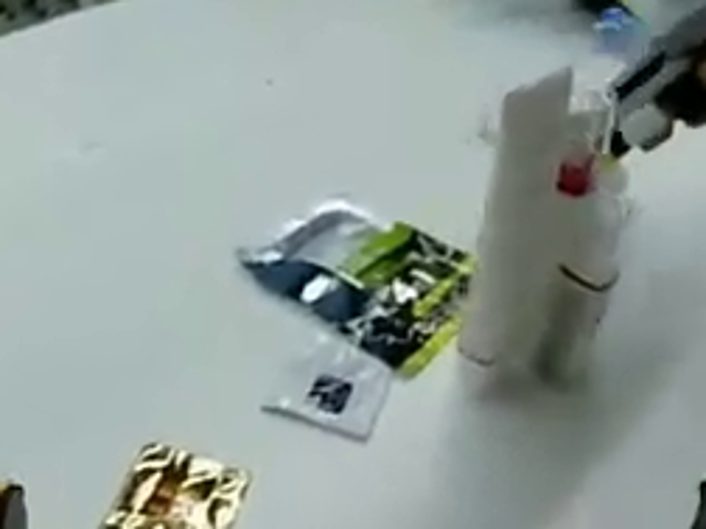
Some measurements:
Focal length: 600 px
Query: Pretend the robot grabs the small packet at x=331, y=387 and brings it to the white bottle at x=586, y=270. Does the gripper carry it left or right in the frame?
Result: right
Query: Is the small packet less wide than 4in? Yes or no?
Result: yes
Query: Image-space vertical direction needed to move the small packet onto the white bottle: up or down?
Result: up
